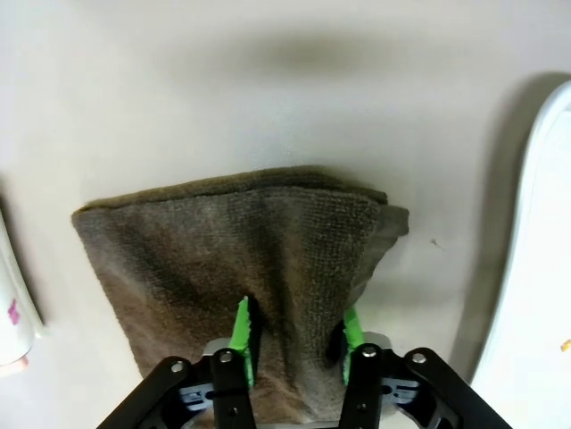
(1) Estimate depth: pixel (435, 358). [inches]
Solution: It's about 3.5 inches away.
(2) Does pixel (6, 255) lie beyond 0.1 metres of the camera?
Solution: yes
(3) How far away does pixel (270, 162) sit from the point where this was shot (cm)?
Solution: About 13.6 centimetres from the camera.
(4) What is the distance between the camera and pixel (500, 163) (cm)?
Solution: 12.6 centimetres.
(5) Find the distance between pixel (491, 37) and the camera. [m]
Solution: Estimated at 0.107 metres.
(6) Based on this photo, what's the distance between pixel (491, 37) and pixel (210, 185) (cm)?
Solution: Straight line: 14.4 centimetres.
